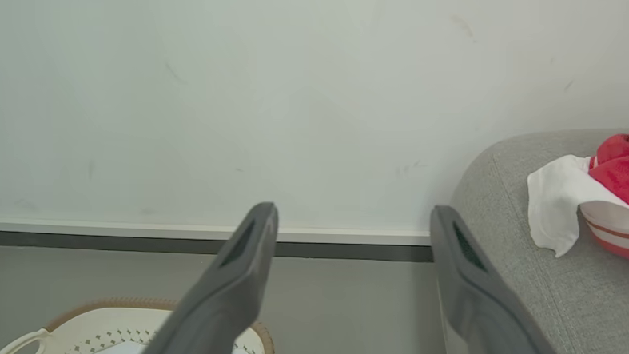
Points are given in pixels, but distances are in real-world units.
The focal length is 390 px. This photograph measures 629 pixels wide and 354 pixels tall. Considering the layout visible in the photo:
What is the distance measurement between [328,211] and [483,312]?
642mm

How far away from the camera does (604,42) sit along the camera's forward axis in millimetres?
481

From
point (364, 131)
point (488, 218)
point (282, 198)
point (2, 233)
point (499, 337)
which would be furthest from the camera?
point (2, 233)

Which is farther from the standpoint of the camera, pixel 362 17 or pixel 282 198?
pixel 282 198

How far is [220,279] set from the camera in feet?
0.272

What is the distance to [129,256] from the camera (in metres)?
0.830

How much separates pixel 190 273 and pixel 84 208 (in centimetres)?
24.8

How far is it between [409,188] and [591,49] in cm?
33.3

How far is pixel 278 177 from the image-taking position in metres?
0.690

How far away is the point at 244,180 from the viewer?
70.6cm

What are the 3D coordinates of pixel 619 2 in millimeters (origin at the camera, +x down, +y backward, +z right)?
(-226, -455, 389)

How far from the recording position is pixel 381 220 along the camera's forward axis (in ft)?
2.297

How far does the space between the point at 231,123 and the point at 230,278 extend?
588 millimetres

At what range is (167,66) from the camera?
2.023 feet

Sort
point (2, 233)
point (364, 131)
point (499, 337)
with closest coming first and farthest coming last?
point (499, 337) → point (364, 131) → point (2, 233)

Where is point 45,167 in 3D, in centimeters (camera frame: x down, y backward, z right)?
(-1.7, -76.4, -49.6)

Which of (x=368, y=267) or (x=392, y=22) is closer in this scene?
(x=392, y=22)

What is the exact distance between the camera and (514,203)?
0.345 meters

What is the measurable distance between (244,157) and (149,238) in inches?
11.49

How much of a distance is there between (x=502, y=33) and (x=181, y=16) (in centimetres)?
44.4

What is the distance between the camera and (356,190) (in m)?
0.675

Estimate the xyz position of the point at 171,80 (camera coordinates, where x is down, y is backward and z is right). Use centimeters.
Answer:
(-14.8, -62.7, -21.8)

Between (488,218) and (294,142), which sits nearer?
(488,218)
